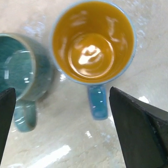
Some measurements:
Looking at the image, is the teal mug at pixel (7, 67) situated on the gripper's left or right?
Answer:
left
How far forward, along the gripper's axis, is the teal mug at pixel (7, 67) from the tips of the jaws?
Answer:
4.1 inches
